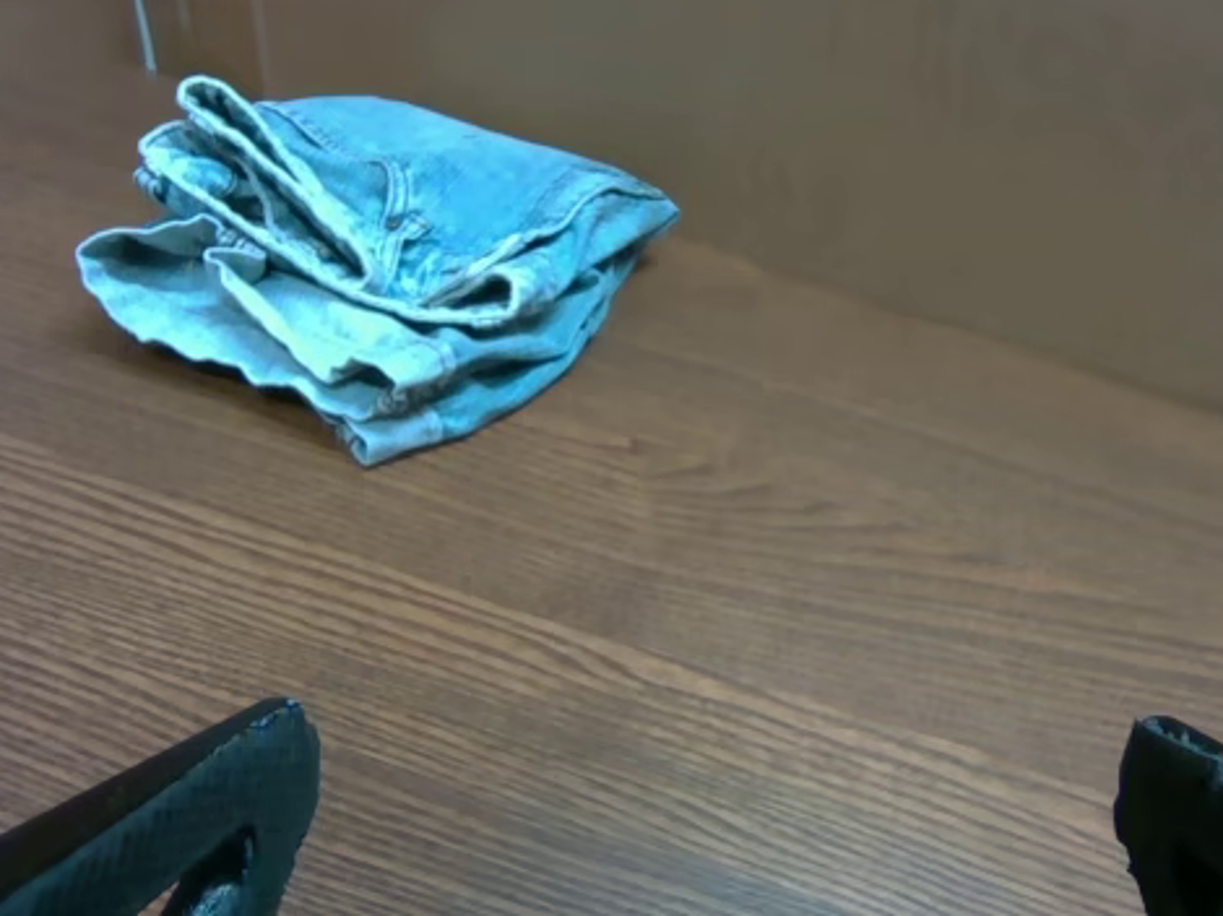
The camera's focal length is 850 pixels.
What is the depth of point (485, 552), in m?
0.325
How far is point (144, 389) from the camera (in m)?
0.351
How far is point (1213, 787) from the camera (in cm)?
7.8
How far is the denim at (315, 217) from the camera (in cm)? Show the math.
Physical size: about 21.5 cm
Endpoints: (157, 129), (570, 360)
Size in pixels = sqrt((570 - 157)^2 + (360 - 129)^2) = 473 px
Distance = focal length * physical size / size in pixels = 850 * 21.5 / 473 = 38.6 cm
